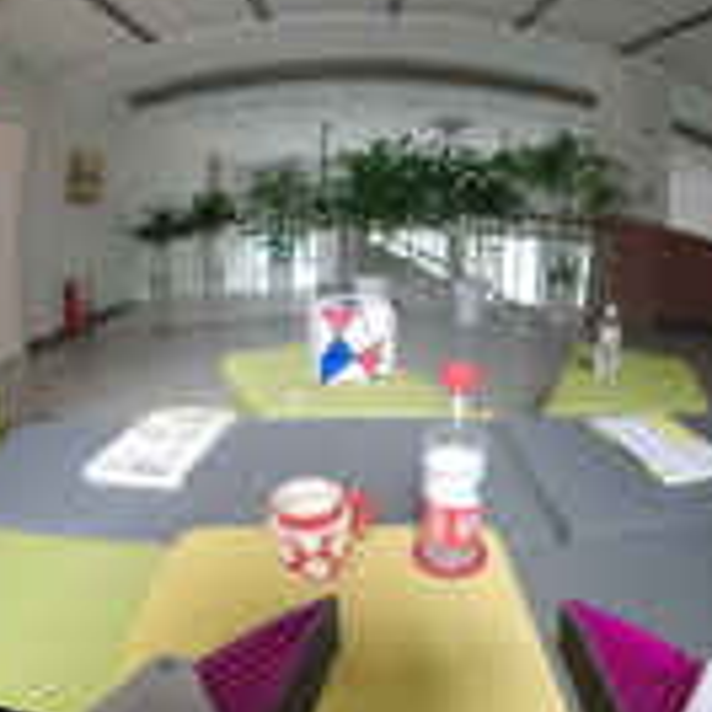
- point 495,570 / point 655,141 distance (meters): 5.0
- farther item, point 645,232 vs point 436,436: point 645,232
- more remote of point 495,570 and point 297,313: point 297,313
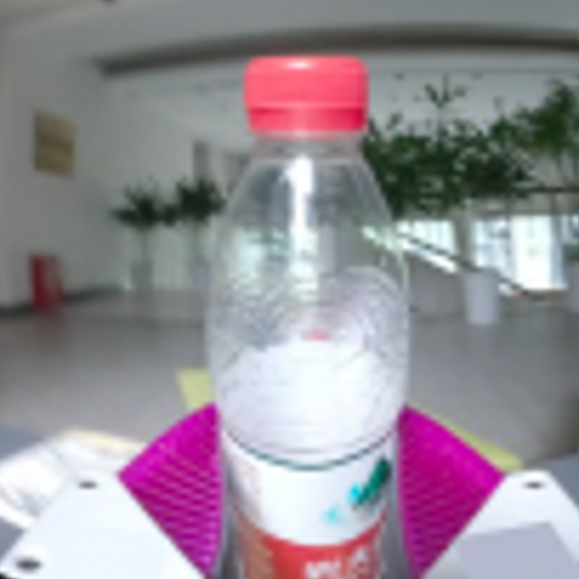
- point 8,184 / point 479,377 distance (meters): 4.7
- farther item, point 8,184 vs point 564,144: point 8,184
- more remote of point 31,377 and point 156,422: point 31,377
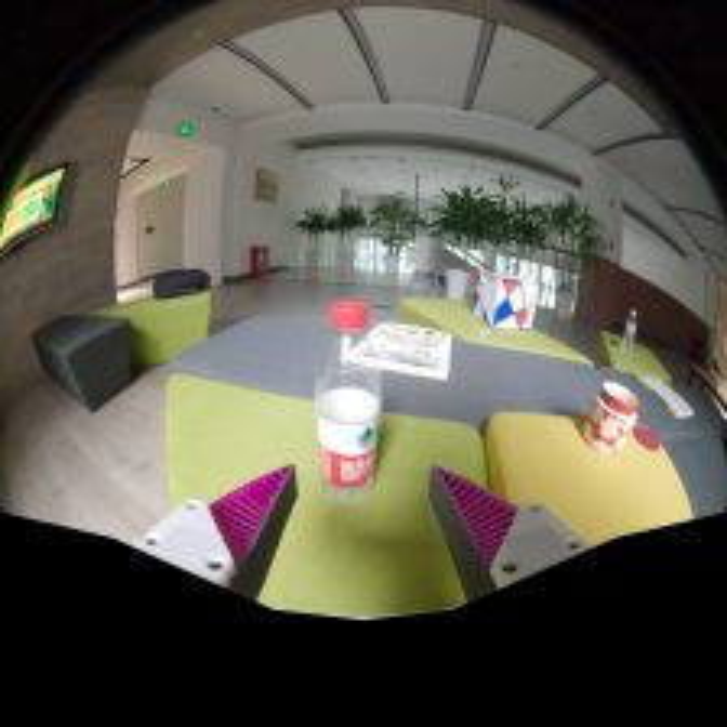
- point 485,137 / point 481,280 distance (meters): 4.6
- farther item, point 222,212 vs point 481,280: point 222,212
- more remote of point 374,186 and point 485,137: point 374,186
